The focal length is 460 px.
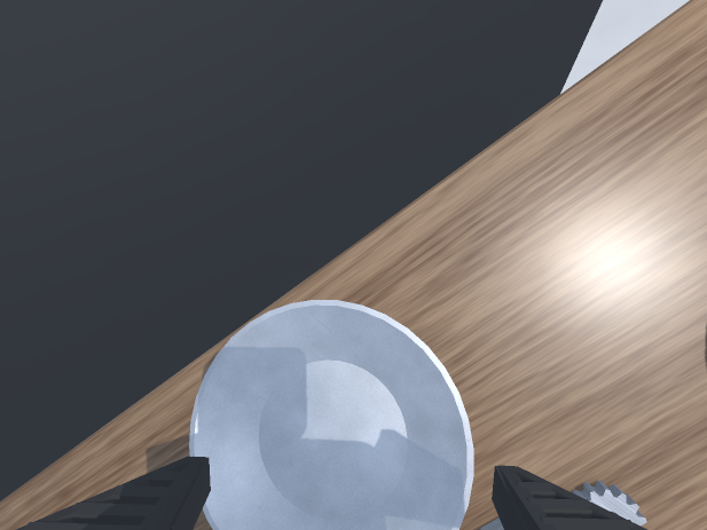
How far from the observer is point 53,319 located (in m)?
0.46

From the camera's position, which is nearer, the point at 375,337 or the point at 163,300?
the point at 375,337

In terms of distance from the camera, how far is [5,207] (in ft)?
0.98

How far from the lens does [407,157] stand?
0.65 meters

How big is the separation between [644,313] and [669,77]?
12.3 centimetres

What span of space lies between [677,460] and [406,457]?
0.422 feet

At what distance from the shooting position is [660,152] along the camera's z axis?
238 millimetres

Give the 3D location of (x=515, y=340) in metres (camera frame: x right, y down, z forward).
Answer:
(0.085, 0.040, 0.243)

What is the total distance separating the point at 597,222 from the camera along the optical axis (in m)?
0.24

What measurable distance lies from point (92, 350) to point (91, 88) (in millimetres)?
425

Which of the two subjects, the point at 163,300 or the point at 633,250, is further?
the point at 163,300

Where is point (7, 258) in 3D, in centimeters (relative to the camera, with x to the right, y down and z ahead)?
(-26.2, -0.5, 34.2)

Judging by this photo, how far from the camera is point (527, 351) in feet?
0.79

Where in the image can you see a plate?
[332,445]

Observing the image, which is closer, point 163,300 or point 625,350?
point 625,350

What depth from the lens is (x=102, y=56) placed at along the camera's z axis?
0.25 meters

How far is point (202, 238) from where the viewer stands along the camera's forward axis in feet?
1.63

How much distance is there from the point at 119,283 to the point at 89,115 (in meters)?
0.24
